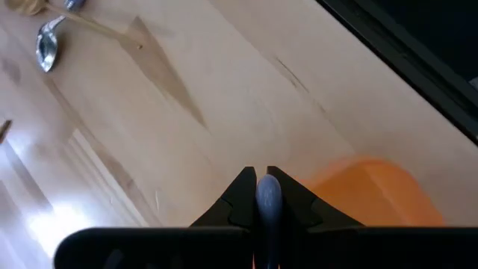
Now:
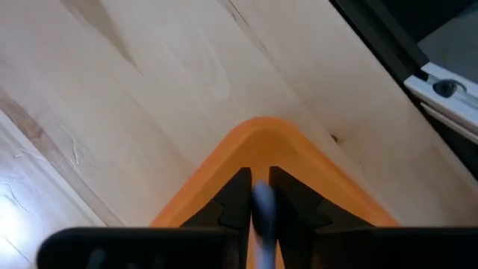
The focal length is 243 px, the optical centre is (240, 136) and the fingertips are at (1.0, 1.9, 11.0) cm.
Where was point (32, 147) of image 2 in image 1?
[124, 195]
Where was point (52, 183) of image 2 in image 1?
[137, 224]
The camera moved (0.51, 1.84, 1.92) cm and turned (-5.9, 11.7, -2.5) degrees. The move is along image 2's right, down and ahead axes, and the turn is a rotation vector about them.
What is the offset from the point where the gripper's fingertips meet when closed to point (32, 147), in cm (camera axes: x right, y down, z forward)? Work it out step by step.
In image 1: (124, 195)
Lens distortion: small, but there's too little parallax to triangulate reliably
Depth ≈ 18.1 cm
Right of the camera ≈ -15.7 cm
Down from the camera ≈ 0.8 cm
Offset = (right, down, depth) - fingertips = (-15.7, 0.8, 18.1) - (1.0, 1.9, 11.0) = (-16.7, -1.1, 7.1) cm
Between the fingers? no
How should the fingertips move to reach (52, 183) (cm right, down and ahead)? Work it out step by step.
In image 1: (137, 224)
Lens distortion: small, but there's too little parallax to triangulate reliably
Depth ≈ 18.4 cm
Right of the camera ≈ -14.5 cm
Down from the camera ≈ 3.6 cm
Offset = (right, down, depth) - fingertips = (-14.5, 3.6, 18.4) - (1.0, 1.9, 11.0) = (-15.5, 1.7, 7.4) cm
Between the fingers? no
